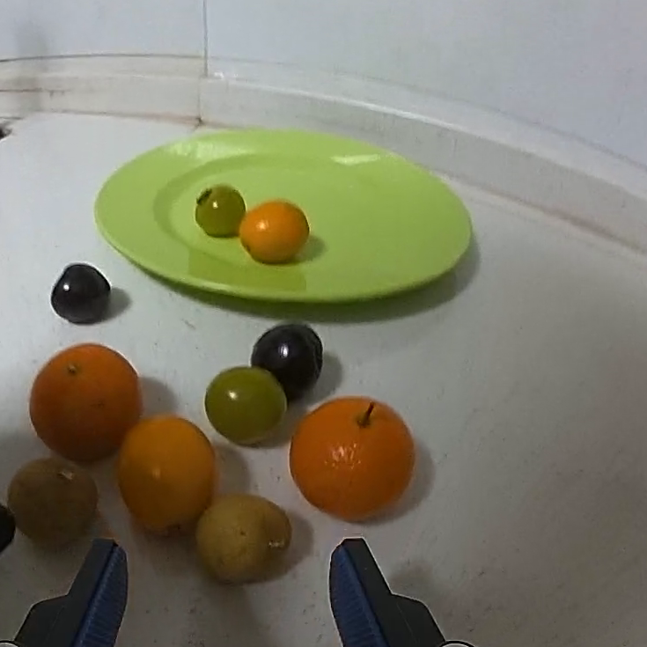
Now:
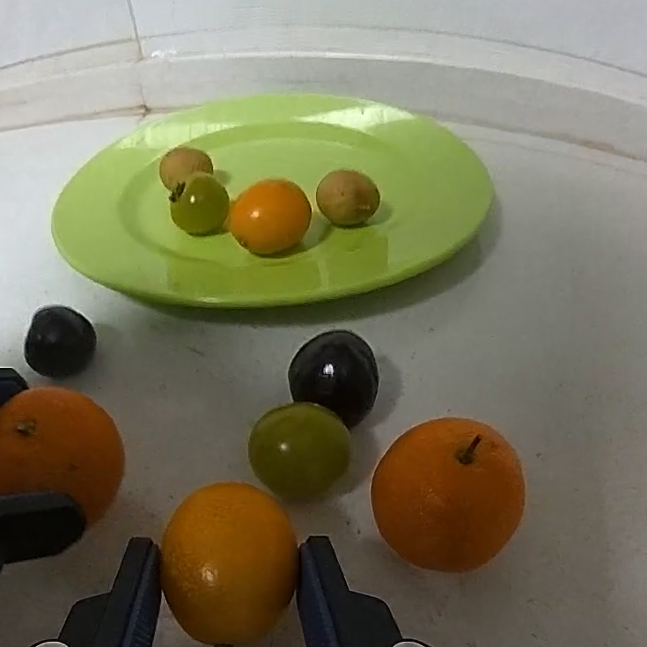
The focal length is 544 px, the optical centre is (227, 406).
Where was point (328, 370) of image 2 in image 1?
[283, 351]
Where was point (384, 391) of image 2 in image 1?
[326, 378]
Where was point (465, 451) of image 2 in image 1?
[362, 415]
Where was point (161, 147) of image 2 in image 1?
[203, 158]
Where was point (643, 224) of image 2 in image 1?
[610, 299]
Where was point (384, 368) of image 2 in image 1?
[331, 361]
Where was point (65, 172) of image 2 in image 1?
[116, 162]
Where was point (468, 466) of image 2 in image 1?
[364, 430]
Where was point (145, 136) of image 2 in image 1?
[191, 145]
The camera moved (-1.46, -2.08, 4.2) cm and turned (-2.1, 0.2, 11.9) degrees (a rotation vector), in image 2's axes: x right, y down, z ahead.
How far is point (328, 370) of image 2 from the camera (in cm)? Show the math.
Same point in image 1: (283, 351)
Lens distortion: small
Without the rotation = (283, 351) rotated by (2.1, -0.2, -11.9) degrees = (267, 321)
Shift in x = 267 - 328 = -61 px
Pixels from centre = 267 - 227 = 40 px
Depth = (focal length · move right - pixels from centre · move ahead) / shift = (544 · (-1.46) - 40 · 4.2) / (-61) = (-794.24 - 168) / (-61) = -962.24 / (-61) = 15.8 cm
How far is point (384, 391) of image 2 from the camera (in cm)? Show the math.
Same point in image 1: (326, 378)
Lens distortion: small
Without the rotation = (326, 378) rotated by (2.1, -0.2, -11.9) degrees = (314, 338)
Shift in x = 314 - 384 = -70 px
Pixels from centre = 314 - 227 = 87 px
Depth = (focal length · move right - pixels from centre · move ahead) / shift = (544 · (-1.46) - 87 · 4.2) / (-70) = (-794.24 - 365.4) / (-70) = -1159.64 / (-70) = 16.6 cm
